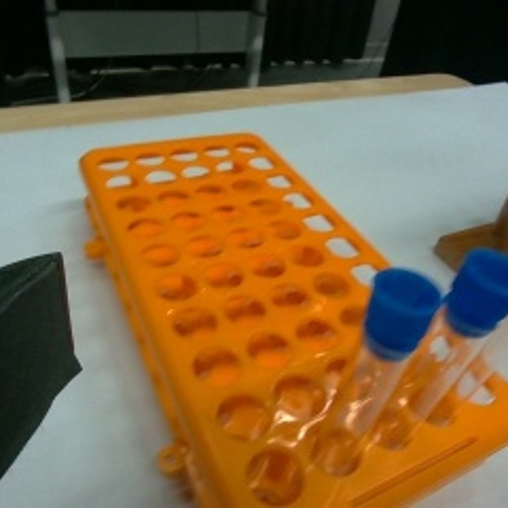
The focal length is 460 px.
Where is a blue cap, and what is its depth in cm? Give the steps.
Location: (405, 299)
Opposite edges: (390, 358), (412, 271)
Size in pixels = √((412 - 390)² + (358 - 271)²) = 90 px
Physical size ≈ 2.1 cm
Depth = focal length × physical size / size in pixels = 460 × 2.1 / 90 = 10.7 cm
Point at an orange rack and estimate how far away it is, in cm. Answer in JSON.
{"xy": [244, 267], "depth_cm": 21.6}
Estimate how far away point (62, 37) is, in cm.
155.6
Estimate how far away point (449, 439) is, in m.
0.16
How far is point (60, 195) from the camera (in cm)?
32.4
